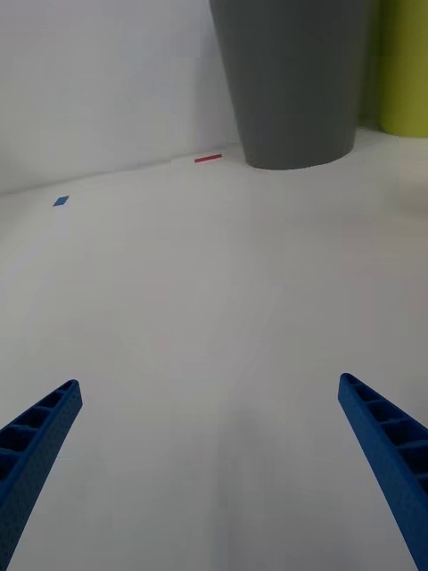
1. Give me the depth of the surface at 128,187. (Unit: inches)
21.2 inches
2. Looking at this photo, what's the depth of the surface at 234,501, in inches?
6.1 inches
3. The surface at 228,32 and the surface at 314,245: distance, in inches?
11.1 inches
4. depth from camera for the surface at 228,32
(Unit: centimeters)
39.9 centimeters
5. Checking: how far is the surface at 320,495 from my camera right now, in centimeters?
14.9 centimeters
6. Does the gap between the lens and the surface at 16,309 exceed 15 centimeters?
yep
